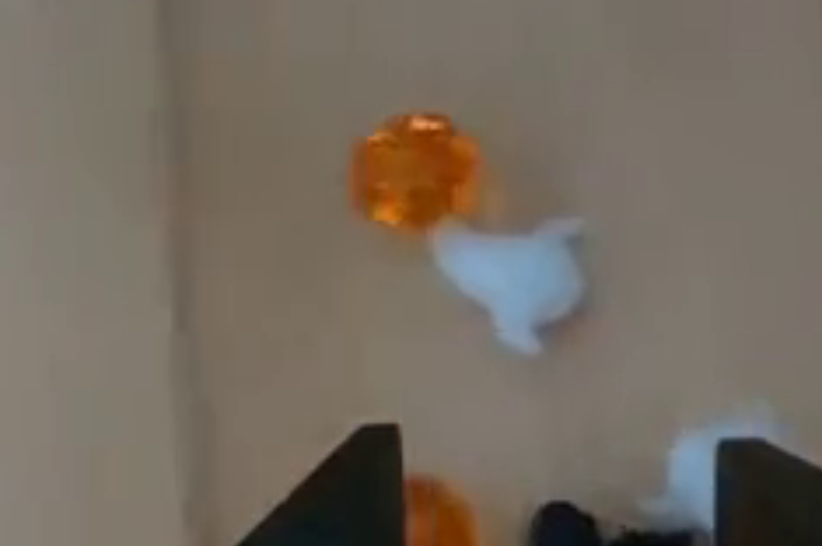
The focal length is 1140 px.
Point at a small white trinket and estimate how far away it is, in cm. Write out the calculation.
Position in the image: (508, 271)
Opposite edges: (456, 288), (582, 288)
Span in the image = 582 - 456 = 126 px
True span: about 2.1 cm
Depth = focal length * true span / span in the image = 1140 * 2.1 / 126 = 19.0 cm
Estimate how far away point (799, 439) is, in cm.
18.4
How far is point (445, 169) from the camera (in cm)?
19.3
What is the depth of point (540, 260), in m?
0.186
